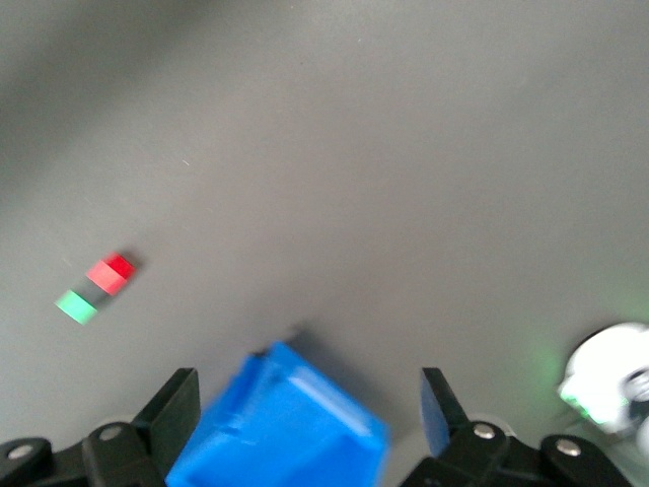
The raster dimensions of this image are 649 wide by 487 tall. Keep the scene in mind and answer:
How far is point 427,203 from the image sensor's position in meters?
0.561

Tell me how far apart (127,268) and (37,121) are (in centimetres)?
21.7

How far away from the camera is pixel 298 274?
1.930 ft

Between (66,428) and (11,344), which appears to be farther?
(66,428)

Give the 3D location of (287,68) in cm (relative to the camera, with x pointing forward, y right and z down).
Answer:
(48.8, -5.0, -22.0)

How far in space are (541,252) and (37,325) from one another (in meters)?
0.780

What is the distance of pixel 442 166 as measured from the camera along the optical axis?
0.543 m

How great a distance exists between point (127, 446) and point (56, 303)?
60.1 cm

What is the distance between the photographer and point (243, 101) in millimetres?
499

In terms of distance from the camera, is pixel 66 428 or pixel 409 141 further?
pixel 66 428

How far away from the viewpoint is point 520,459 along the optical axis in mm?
100

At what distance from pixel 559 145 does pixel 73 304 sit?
0.733m

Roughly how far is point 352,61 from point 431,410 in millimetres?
457

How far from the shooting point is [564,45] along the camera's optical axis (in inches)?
19.53

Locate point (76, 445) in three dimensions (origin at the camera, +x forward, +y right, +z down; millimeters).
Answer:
(109, -70, 56)

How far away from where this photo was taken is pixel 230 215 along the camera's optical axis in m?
0.551

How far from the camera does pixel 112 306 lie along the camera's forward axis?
0.590 m

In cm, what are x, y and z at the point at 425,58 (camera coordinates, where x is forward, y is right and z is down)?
(49.3, 12.4, -23.6)

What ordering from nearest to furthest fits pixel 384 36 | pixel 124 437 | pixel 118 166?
pixel 124 437 < pixel 384 36 < pixel 118 166

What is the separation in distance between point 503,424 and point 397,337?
287 millimetres

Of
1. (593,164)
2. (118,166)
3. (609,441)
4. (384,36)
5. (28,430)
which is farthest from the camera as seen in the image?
(609,441)

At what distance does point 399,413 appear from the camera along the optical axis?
69.6 cm

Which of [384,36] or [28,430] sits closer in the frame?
[384,36]
